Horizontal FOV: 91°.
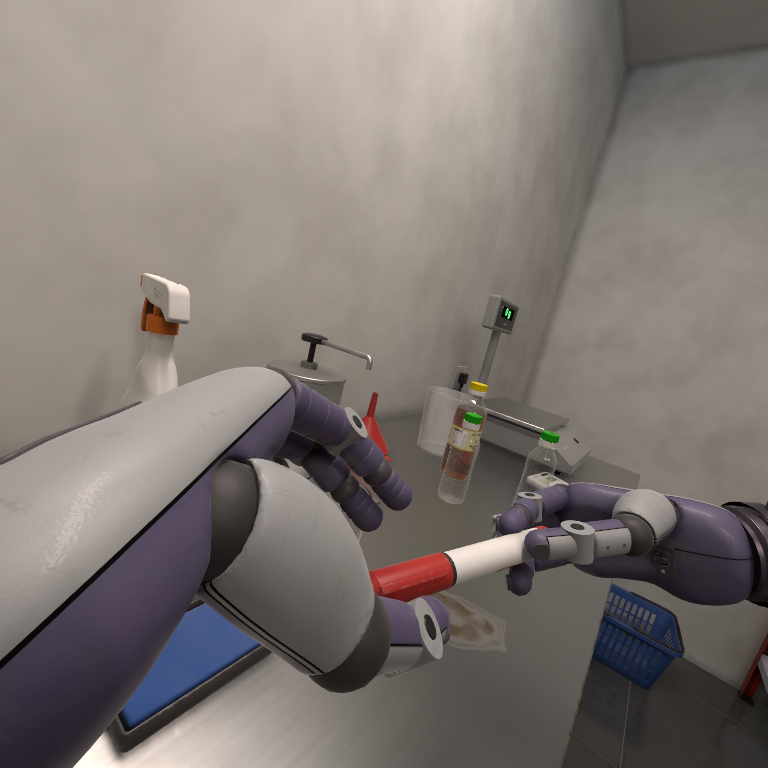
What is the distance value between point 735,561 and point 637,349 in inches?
75.70

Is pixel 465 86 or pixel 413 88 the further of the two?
pixel 465 86

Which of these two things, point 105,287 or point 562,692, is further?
point 105,287

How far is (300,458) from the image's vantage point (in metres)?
0.184

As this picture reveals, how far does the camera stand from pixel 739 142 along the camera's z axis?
162.1cm

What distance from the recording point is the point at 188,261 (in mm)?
560

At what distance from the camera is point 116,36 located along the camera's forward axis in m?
0.430

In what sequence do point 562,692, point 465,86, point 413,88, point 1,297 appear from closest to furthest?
point 562,692, point 1,297, point 413,88, point 465,86

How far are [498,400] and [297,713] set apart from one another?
3.526ft

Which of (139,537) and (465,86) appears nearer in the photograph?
(139,537)

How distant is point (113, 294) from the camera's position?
500 mm

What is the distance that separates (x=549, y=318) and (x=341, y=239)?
165.3 centimetres

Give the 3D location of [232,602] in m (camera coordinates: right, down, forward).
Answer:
(-0.030, 0.043, 0.075)

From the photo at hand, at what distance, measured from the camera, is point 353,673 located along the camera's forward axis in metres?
0.090

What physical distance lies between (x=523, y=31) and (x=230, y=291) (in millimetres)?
1149

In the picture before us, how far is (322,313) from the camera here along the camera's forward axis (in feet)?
2.602

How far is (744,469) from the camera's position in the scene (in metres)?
1.615

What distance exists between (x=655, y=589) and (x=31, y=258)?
8.081 feet

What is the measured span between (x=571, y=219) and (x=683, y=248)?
19.99 inches

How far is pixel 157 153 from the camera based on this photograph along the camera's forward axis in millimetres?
492

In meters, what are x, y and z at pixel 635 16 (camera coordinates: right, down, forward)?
(1.064, -1.555, 1.591)

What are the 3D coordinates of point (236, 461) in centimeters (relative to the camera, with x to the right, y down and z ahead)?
(-3.5, 1.8, 8.9)

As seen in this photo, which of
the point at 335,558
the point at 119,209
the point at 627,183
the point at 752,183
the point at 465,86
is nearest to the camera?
the point at 335,558
